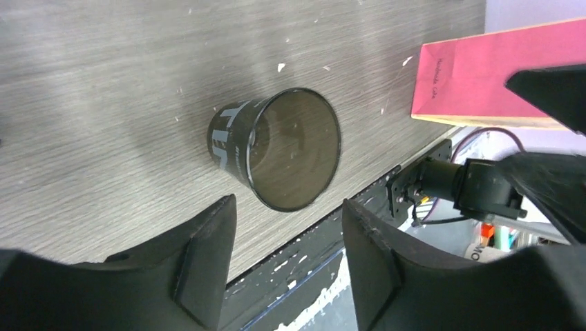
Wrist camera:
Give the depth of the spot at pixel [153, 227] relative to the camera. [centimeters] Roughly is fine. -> 25 cm
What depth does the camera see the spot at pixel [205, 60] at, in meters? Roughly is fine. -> 0.25 m
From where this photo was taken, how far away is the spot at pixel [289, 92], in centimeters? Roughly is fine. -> 19 cm
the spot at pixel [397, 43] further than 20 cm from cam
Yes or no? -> yes
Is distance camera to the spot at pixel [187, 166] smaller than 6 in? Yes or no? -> no
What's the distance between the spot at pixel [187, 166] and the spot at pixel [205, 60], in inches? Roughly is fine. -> 4 in
